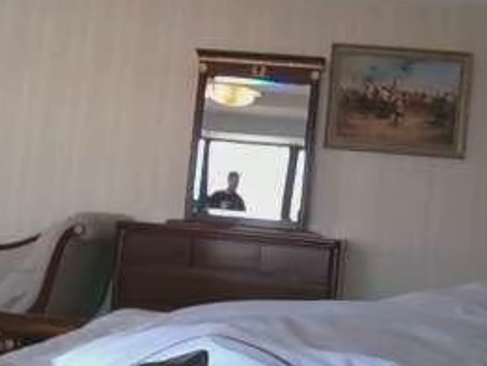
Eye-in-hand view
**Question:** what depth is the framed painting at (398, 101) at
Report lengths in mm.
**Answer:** 4195

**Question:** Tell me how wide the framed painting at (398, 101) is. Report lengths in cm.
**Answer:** 78.4

